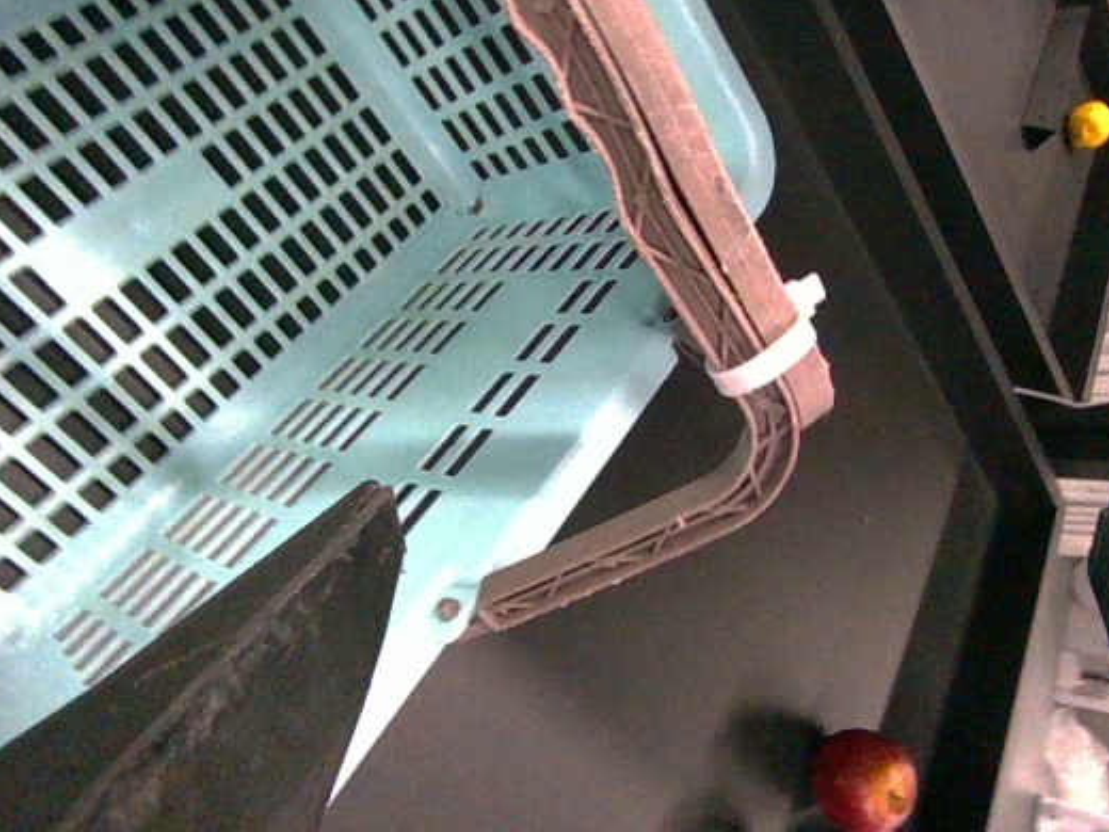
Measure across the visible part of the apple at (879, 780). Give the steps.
Physical size ≈ 8.6 cm
Edges: (811, 780), (918, 780)
Size in pixels = 918 − 811 = 107 px
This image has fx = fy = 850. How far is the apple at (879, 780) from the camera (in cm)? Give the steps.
Depth = focal length × physical size / size in pixels = 850 × 8.6 / 107 = 68.3 cm
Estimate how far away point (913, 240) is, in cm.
80.4
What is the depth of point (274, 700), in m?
0.07
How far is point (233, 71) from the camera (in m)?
0.41
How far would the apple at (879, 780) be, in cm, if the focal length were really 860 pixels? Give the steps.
Depth = focal length × physical size / size in pixels = 860 × 8.6 / 107 = 69.1 cm
